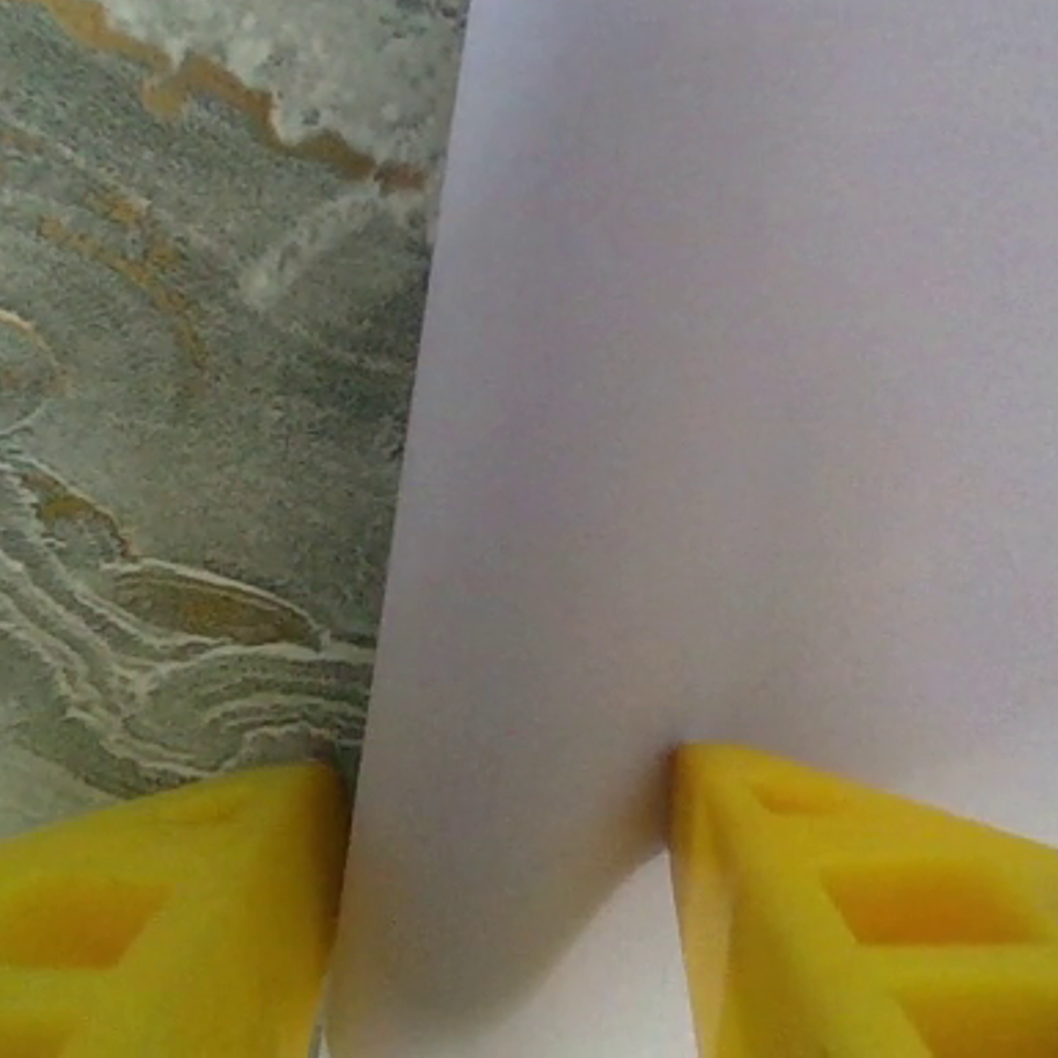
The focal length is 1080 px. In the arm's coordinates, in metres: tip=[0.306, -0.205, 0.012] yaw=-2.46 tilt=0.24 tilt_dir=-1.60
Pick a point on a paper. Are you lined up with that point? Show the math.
Paper: pixel (880, 399)
Spot straight below the gripper: (490, 805)
Error right in the picture ≈ 0.031 m
Error up in the picture ≈ 0.035 m
Picture right, in the arm's axes = (cos(yaw), sin(yaw)) = (cos(-2.46), sin(-2.46)) = (-0.777, -0.630)
Picture up, in the arm's axes = (-sin(yaw), cos(yaw)) = (0.630, -0.777)
Move = error right * picture right + error up * picture up = 0.031 * (-0.777, -0.630) + 0.035 * (0.630, -0.777) = (-0.002, -0.047) m
Target = tip + move = (0.306, -0.205) + (-0.002, -0.047) = (0.304, -0.252) m
Length of the move = sqrt((-0.002)^2 + (-0.047)^2) = 0.047 m
Lined up (within 0.02 m)? 0.047 >= 0.02, so no
